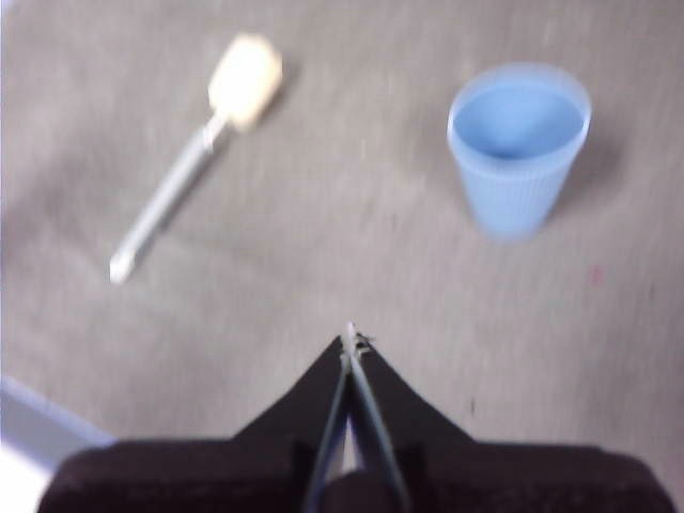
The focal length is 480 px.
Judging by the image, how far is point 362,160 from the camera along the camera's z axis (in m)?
0.449

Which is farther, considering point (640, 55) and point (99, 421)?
point (640, 55)

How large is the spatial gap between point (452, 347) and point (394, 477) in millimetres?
288

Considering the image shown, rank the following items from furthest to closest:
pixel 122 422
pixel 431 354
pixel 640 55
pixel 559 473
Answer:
1. pixel 640 55
2. pixel 122 422
3. pixel 431 354
4. pixel 559 473

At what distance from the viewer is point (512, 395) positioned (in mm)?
329

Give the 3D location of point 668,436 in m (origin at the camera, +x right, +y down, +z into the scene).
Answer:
(0.196, 0.112, 0.298)

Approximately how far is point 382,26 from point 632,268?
35.7cm

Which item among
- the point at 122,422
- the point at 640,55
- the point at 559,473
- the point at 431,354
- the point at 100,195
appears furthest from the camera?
the point at 100,195

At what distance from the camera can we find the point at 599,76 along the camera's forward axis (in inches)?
16.91

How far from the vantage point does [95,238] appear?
18.87 inches

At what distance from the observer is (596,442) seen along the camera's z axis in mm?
305

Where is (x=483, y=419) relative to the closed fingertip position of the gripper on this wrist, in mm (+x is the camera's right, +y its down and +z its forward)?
(90, 85, 193)

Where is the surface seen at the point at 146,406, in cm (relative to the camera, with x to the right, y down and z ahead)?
(-16.2, 12.1, 38.6)

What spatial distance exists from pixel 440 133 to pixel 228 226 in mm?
215

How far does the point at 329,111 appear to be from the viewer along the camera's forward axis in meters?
0.487

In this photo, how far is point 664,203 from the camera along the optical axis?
14.35 inches

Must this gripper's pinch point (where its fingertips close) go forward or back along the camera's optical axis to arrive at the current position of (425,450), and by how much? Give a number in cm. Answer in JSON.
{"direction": "back", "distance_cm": 7.4}

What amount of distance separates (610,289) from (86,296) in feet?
1.455

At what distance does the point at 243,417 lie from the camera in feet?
1.196

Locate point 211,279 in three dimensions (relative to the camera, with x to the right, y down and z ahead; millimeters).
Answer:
(-124, 22, 427)

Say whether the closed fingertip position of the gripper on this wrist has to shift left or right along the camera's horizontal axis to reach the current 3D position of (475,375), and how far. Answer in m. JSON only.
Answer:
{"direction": "right", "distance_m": 0.088}

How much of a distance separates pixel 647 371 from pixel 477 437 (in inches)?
4.68

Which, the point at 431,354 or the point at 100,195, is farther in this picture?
the point at 100,195

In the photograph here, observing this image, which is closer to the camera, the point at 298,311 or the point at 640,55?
the point at 298,311

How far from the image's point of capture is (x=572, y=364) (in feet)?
1.080

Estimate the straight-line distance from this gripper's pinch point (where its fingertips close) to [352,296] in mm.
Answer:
255

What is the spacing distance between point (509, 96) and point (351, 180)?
159 mm
